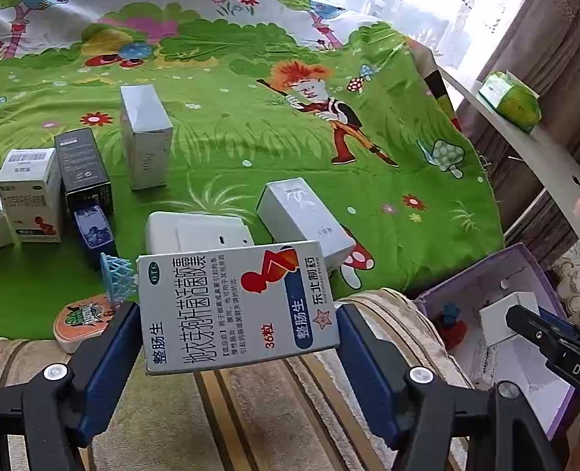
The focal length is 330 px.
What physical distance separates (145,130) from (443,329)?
16.93 inches

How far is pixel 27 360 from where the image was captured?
0.398 feet

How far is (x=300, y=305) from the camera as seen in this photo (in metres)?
0.109

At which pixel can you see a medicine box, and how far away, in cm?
(238, 304), 10.2 cm

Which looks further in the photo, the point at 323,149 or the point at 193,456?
the point at 323,149

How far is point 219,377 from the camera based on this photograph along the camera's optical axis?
14.9 cm

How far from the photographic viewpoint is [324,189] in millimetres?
364

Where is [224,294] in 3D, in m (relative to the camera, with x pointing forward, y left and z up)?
(0.102, 0.020, -0.019)

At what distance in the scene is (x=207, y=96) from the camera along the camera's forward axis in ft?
1.370

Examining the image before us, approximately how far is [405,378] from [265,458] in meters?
0.078

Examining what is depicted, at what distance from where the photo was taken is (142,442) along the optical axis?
106 millimetres

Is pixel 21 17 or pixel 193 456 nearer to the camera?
pixel 193 456

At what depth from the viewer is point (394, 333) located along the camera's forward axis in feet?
0.669

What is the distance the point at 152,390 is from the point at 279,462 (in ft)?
0.216

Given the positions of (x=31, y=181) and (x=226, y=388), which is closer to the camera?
(x=226, y=388)

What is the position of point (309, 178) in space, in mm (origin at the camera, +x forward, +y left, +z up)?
(366, -23, 63)

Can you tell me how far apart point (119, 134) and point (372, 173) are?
315 millimetres

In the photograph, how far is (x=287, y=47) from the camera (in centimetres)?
54.5
